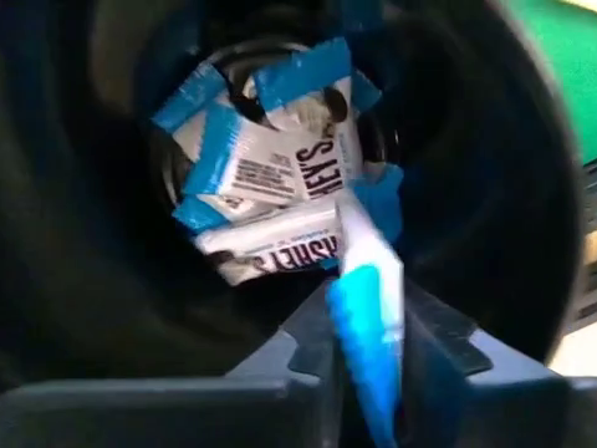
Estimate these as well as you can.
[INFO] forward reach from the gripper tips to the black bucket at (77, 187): 3 cm
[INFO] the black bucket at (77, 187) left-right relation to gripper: left
